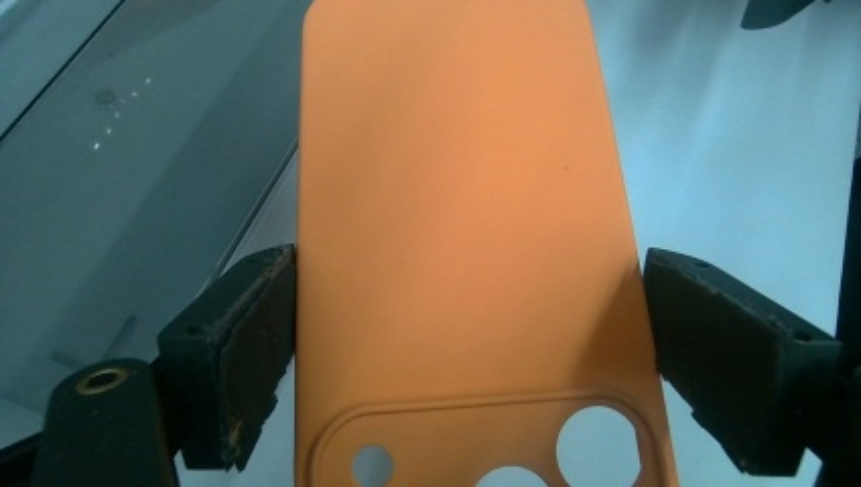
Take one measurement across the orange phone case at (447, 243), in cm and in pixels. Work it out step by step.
Actual size ≈ 6.6 cm
Edge pixels: (299, 243), (634, 243)
Size in the image = 634 - 299 = 335 px
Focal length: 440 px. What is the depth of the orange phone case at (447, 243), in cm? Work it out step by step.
Depth = focal length × actual size / size in the image = 440 × 6.6 / 335 = 8.7 cm
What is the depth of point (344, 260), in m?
0.085
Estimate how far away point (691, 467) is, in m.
0.161
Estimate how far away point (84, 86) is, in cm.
18.5
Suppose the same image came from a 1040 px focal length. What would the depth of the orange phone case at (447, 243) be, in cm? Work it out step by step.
Depth = focal length × actual size / size in the image = 1040 × 6.6 / 335 = 20.5 cm
